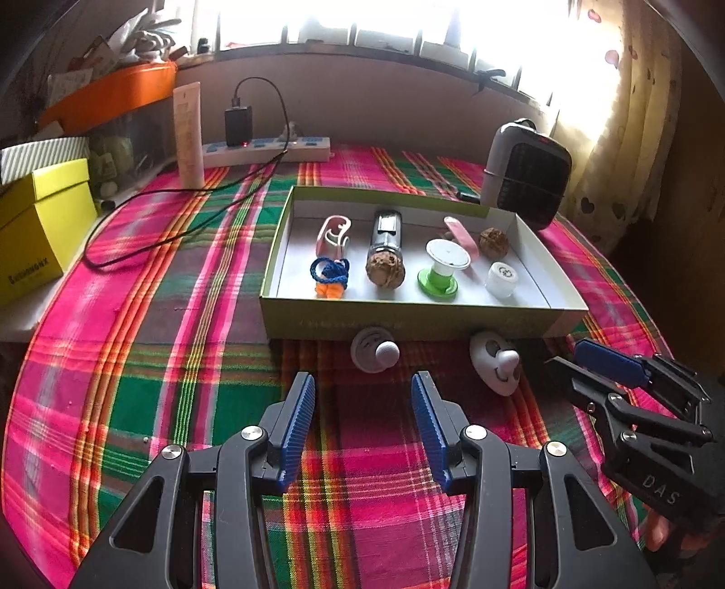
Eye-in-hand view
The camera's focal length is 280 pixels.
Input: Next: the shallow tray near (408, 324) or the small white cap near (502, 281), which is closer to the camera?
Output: the shallow tray
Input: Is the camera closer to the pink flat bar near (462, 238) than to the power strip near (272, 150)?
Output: yes
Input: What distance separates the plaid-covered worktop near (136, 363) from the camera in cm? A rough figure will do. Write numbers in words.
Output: thirteen centimetres
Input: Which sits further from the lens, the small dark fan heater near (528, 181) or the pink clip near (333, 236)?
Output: the small dark fan heater
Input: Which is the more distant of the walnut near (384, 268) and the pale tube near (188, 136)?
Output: the pale tube
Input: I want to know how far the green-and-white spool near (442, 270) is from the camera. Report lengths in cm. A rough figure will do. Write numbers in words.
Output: nineteen centimetres
